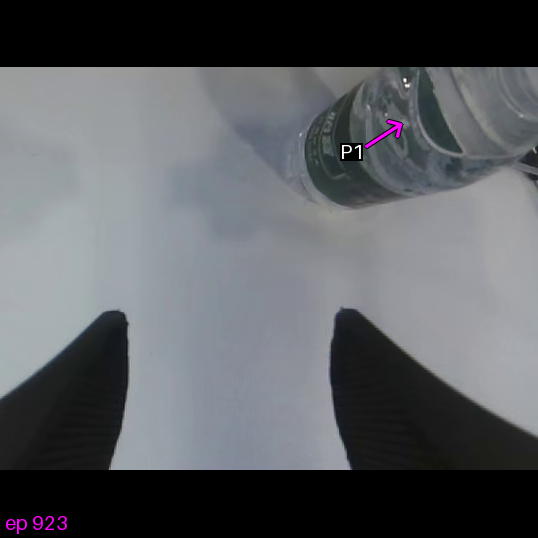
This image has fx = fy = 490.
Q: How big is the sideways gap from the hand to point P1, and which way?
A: right by 6 centimeters
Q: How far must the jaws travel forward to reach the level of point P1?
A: 8 centimeters
